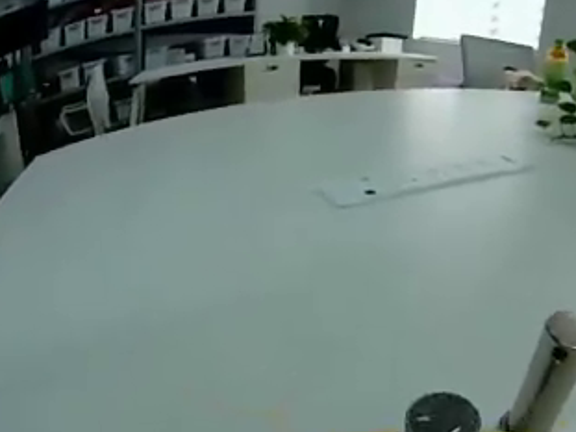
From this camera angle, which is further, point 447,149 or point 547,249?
point 447,149

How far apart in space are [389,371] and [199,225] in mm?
218

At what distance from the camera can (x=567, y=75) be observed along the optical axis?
86.8 cm

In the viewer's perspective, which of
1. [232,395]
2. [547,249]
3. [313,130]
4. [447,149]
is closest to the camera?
[232,395]

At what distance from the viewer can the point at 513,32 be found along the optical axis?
8.510 ft

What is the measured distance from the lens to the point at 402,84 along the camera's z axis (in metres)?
2.98

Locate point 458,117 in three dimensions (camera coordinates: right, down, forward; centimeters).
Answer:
(31.3, -19.6, 68.4)

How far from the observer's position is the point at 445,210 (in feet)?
1.07

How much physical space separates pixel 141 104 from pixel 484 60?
120.75 inches

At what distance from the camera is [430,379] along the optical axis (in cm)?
16.6

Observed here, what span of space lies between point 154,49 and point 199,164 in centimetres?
483.4

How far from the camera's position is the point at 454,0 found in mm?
3173

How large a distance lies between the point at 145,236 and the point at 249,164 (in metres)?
0.18

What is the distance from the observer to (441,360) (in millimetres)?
175

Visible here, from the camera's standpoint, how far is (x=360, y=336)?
0.20m

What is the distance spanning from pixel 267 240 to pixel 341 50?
11.178ft

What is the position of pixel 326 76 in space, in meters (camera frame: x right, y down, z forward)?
(0.329, -1.455, 3.962)

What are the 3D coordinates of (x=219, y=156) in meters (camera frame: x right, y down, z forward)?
(-0.094, -0.078, 0.515)

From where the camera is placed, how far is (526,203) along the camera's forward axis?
0.33 meters

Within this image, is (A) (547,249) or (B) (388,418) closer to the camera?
(B) (388,418)

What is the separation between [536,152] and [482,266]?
351mm

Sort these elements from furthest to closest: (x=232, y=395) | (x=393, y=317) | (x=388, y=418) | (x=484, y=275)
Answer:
(x=484, y=275)
(x=393, y=317)
(x=232, y=395)
(x=388, y=418)

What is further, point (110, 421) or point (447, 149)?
point (447, 149)
